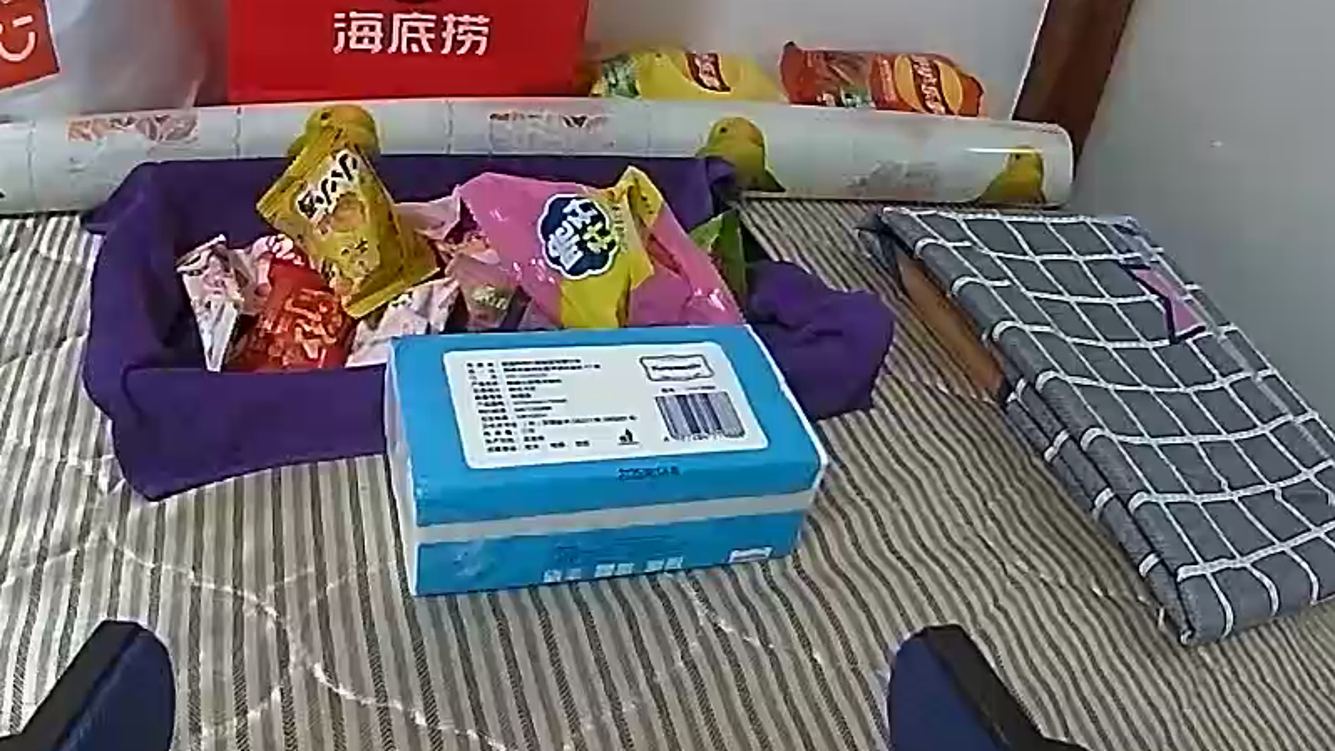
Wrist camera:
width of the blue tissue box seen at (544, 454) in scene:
9.7 cm.
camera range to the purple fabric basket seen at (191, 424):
40.0 cm.
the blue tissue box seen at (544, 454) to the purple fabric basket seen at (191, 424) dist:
14.8 cm.
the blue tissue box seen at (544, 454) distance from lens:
35.8 cm.
